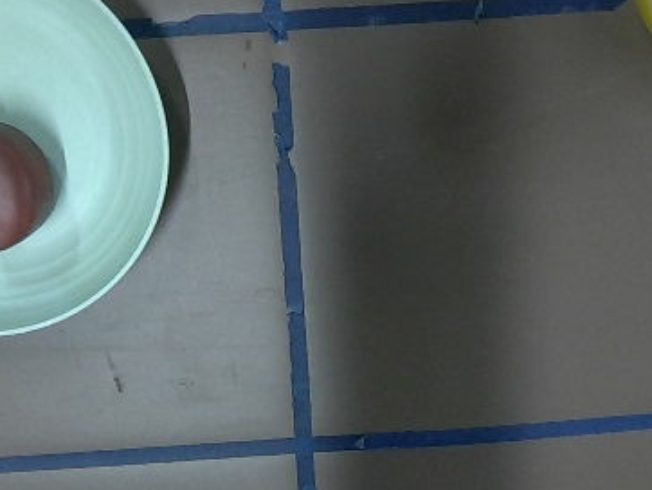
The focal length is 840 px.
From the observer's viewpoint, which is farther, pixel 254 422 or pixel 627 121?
pixel 254 422

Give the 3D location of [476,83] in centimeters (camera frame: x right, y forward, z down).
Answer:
(8.0, 44.0, -8.6)

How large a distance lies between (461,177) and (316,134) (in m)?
0.083

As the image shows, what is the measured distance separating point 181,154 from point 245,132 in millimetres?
37

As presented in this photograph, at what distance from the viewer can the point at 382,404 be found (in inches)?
19.05

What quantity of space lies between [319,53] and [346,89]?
0.024 meters

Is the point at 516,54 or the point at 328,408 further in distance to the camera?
the point at 328,408

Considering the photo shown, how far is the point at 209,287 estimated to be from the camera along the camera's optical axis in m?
0.466

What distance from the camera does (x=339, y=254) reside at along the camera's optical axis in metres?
0.463

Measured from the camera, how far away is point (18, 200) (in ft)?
1.348

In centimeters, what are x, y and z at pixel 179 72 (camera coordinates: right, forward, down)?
(-7.7, 43.8, -9.1)

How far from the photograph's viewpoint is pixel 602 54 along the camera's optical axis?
0.437m

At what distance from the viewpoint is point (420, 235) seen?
460mm

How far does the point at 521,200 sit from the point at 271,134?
0.141 metres

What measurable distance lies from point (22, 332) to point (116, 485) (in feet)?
0.347

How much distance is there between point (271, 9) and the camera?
0.430m

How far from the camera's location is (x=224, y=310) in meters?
0.470

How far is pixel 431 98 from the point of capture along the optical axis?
442 millimetres

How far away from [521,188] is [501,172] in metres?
0.014

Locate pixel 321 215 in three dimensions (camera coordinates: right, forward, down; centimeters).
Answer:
(-0.2, 45.7, -1.6)

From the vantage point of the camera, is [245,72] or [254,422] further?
[254,422]
